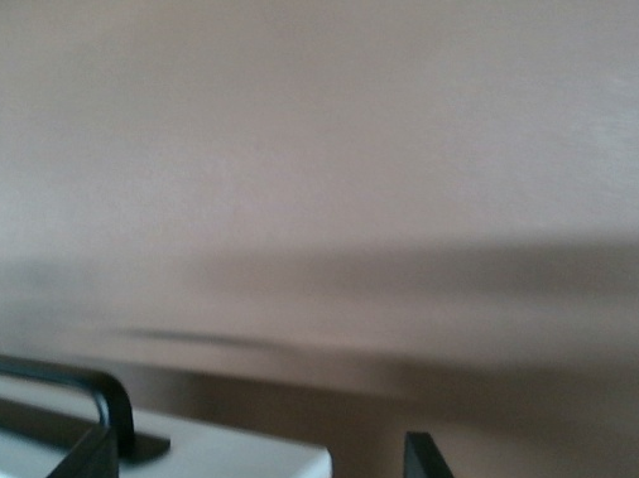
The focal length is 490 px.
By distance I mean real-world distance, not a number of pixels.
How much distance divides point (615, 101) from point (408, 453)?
0.640ft

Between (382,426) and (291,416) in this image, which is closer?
(382,426)

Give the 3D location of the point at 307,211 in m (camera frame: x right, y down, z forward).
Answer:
(-0.008, -0.018, 0.324)

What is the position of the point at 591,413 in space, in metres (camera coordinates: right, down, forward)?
(0.138, 0.088, 0.247)

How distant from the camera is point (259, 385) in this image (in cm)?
35.3

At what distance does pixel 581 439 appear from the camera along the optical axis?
0.821 ft

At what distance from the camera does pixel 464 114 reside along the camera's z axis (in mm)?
270

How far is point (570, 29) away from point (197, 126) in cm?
24.5

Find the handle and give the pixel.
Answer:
(44, 370)

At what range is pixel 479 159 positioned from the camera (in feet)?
0.878

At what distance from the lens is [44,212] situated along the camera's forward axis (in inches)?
18.64

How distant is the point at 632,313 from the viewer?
0.776 ft

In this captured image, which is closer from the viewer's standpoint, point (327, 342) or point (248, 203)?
point (327, 342)

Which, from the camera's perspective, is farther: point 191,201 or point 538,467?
point 191,201

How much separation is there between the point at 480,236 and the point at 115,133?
1.018 ft

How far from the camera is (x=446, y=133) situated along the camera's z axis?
27.6 centimetres

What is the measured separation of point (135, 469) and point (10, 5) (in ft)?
1.563

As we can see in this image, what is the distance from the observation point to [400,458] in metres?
0.301
